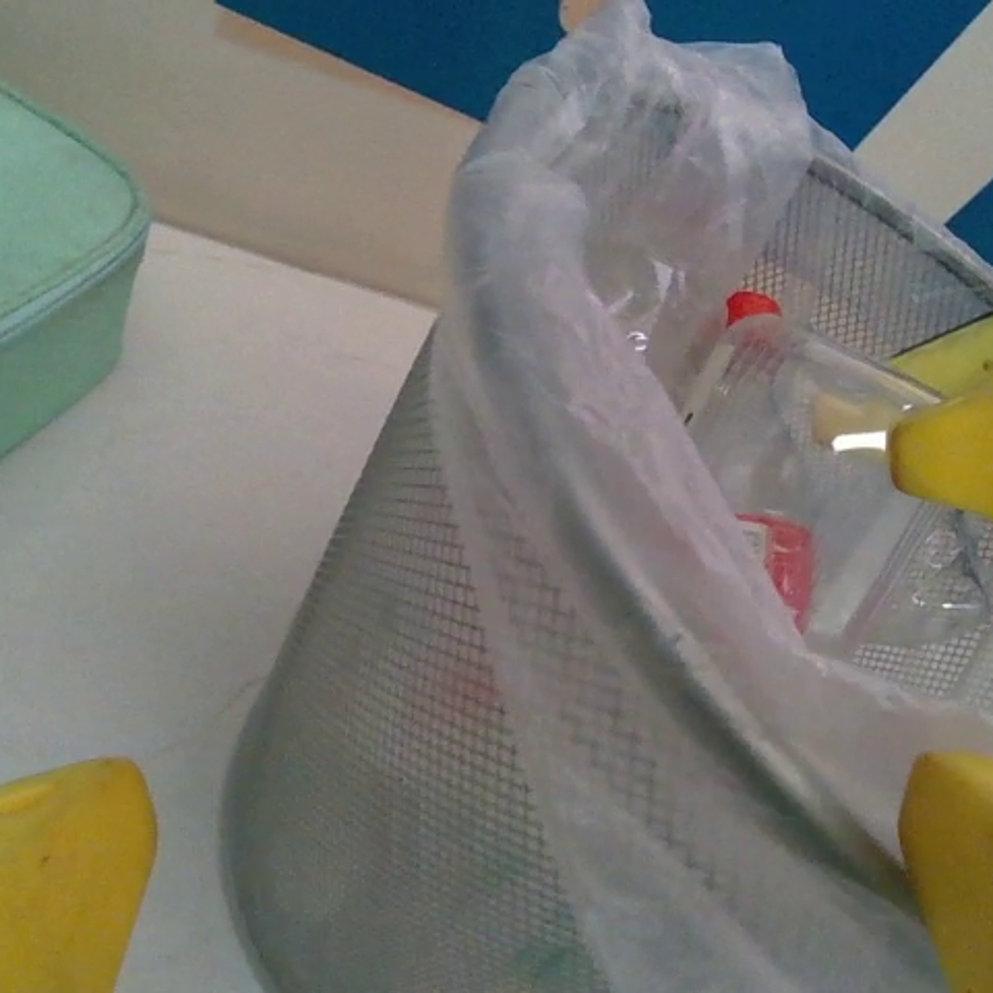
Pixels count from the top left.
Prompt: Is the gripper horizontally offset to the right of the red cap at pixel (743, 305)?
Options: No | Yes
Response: No

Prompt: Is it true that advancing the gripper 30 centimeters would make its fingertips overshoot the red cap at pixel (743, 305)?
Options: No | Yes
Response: Yes

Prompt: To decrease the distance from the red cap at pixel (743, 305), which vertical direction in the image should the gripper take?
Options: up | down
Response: up

